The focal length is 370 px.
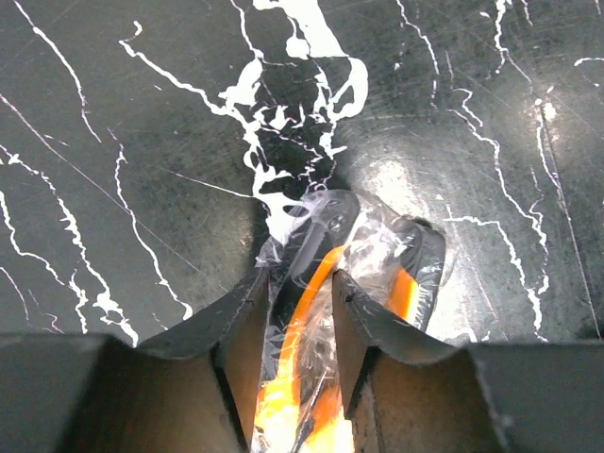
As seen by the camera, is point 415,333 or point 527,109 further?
point 527,109

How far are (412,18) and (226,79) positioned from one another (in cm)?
6.9

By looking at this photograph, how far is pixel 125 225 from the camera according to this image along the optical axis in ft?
0.495

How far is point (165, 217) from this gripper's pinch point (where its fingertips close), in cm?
5.9

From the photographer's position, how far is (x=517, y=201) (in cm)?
14.2

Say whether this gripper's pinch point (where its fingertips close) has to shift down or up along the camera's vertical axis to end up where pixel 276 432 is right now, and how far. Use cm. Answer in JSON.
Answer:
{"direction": "down", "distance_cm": 6.6}

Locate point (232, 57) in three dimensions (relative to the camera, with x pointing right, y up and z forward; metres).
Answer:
(-0.026, 0.063, 0.132)

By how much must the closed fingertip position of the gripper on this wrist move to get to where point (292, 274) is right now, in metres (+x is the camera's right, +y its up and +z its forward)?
(-0.003, 0.002, -0.002)

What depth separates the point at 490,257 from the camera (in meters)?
0.148

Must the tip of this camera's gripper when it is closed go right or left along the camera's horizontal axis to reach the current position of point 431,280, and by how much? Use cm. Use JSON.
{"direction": "right", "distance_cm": 5.3}

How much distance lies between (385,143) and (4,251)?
166 millimetres

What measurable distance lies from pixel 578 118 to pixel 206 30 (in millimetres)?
138

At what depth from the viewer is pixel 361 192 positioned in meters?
0.143

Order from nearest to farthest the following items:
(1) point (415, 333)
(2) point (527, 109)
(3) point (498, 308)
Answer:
1. (1) point (415, 333)
2. (2) point (527, 109)
3. (3) point (498, 308)

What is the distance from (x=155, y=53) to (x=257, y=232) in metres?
0.076

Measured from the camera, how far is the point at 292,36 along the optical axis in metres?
0.130

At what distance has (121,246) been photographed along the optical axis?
15.3cm

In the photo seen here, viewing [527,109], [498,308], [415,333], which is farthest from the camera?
[498,308]

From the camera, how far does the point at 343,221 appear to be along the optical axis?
14.3 cm

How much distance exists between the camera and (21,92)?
0.139 meters

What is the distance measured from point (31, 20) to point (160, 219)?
84 mm

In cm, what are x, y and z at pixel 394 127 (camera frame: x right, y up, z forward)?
(3.4, 3.8, 13.6)

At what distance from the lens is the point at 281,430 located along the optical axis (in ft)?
0.501

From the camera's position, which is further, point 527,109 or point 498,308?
point 498,308

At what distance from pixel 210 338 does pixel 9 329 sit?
0.481 feet

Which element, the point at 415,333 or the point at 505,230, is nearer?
the point at 415,333

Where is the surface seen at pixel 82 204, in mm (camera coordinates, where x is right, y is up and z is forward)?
(-90, 10, 149)
